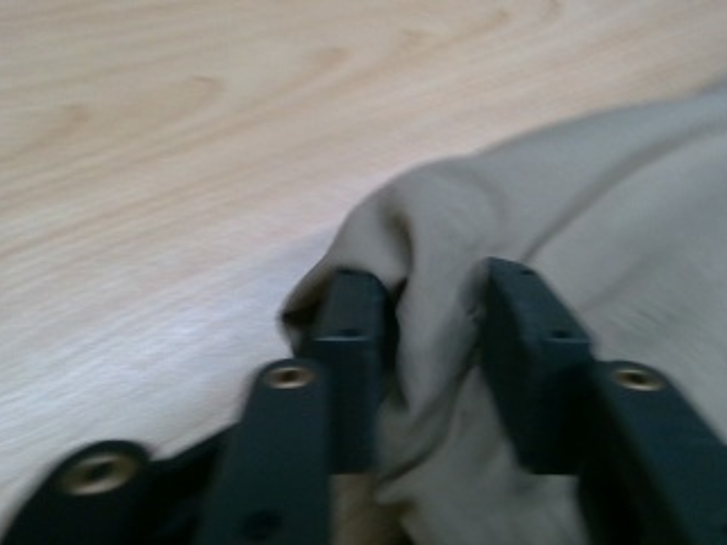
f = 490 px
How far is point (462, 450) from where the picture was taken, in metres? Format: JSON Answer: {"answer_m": 0.098}
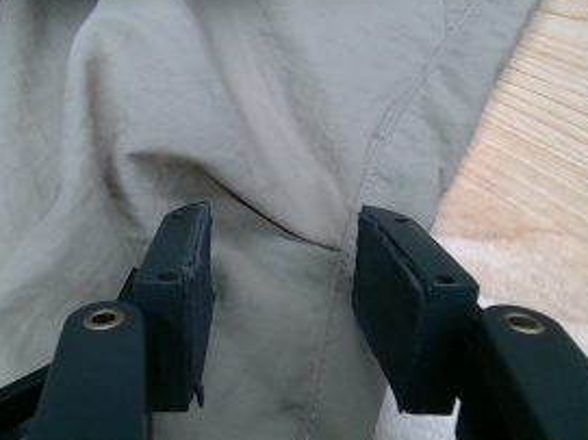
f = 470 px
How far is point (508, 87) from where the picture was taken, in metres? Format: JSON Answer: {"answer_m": 0.153}
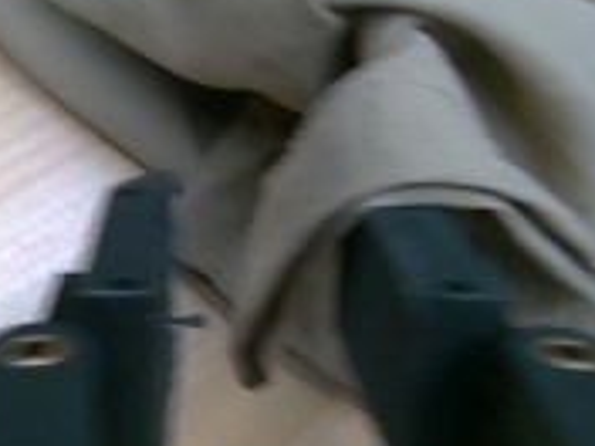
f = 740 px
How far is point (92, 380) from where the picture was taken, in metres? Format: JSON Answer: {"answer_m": 0.067}
